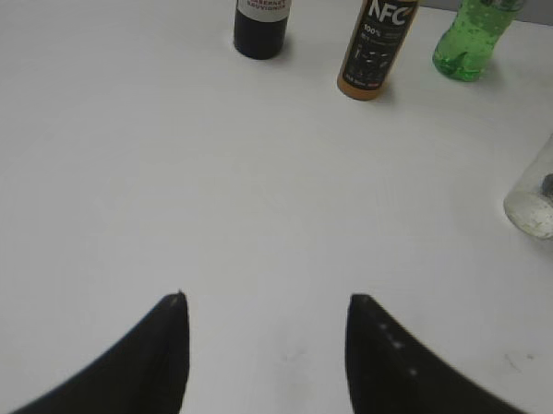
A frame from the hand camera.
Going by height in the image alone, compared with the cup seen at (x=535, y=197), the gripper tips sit lower.
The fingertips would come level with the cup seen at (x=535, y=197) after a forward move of 28.5 centimeters.
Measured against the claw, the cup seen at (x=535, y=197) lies right.
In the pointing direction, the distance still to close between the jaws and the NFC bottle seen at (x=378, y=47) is 38.9 centimeters.
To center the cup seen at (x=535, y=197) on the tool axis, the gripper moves 24.1 centimeters to the right and 6.1 centimeters down.
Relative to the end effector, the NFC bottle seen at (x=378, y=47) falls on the right.
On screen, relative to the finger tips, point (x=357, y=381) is lower.
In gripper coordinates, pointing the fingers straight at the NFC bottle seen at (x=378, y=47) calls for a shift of 11.4 centimeters to the right and 6.4 centimeters up.
